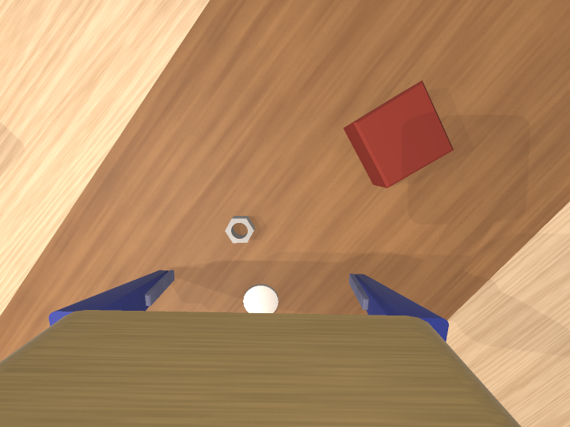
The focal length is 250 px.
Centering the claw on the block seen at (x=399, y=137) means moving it 61mm to the right and 71mm up.
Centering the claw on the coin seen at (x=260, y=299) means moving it 1mm to the left and 15mm down.
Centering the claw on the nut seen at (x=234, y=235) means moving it 14mm to the left and 23mm up.
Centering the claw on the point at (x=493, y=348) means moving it 139mm to the right and 51mm down.
